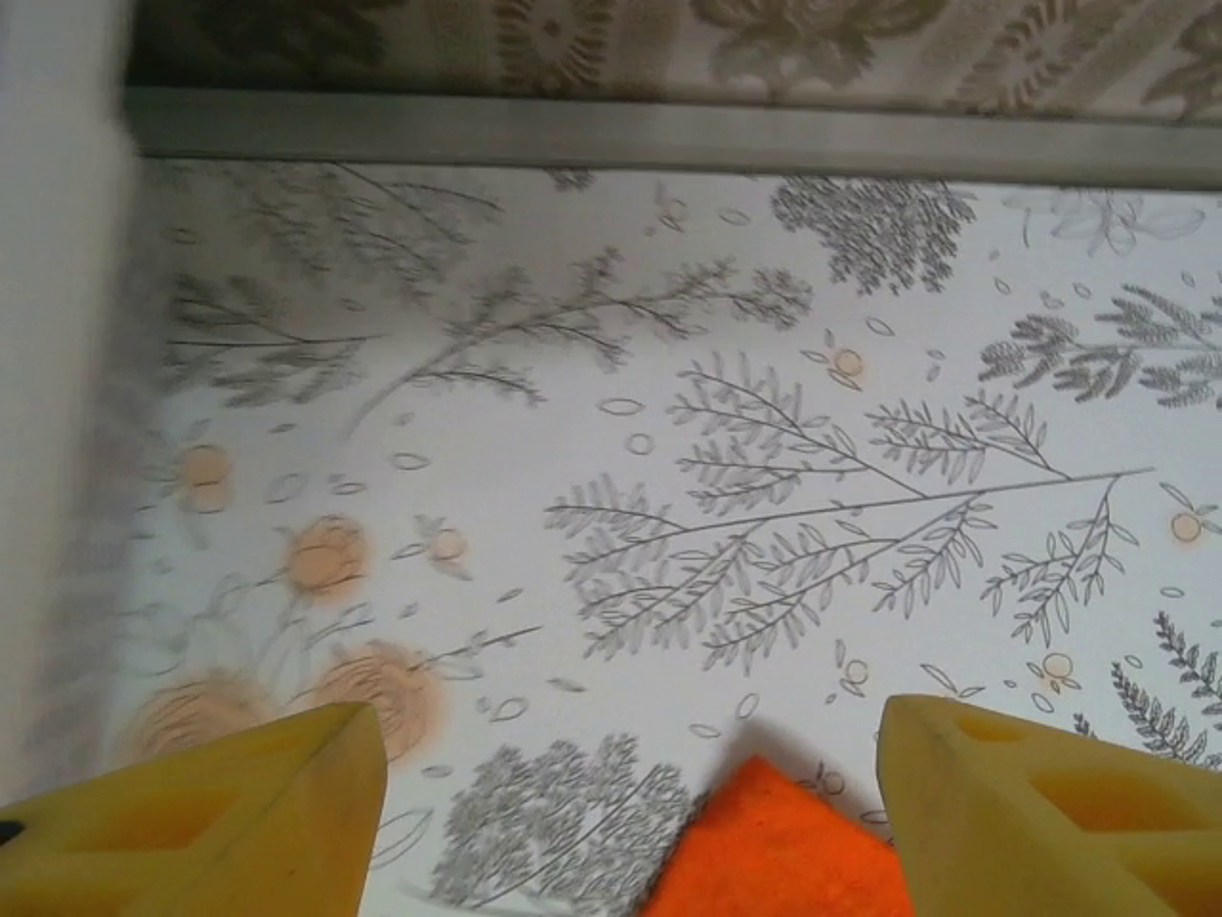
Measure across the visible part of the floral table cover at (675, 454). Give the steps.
Actual size ~ 18.1 cm
Edges: (662, 860), (684, 174)
Size in pixels = sqrt((684 - 662)**2 + (860 - 174)**2) = 686 px
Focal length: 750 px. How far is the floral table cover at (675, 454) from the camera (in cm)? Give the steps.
Depth = focal length * actual size / size in pixels = 750 * 18.1 / 686 = 19.8 cm
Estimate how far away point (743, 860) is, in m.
0.180
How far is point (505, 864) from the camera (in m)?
0.178
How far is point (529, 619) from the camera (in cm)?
18.7
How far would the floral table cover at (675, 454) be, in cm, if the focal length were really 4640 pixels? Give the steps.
Depth = focal length * actual size / size in pixels = 4640 * 18.1 / 686 = 122.4 cm
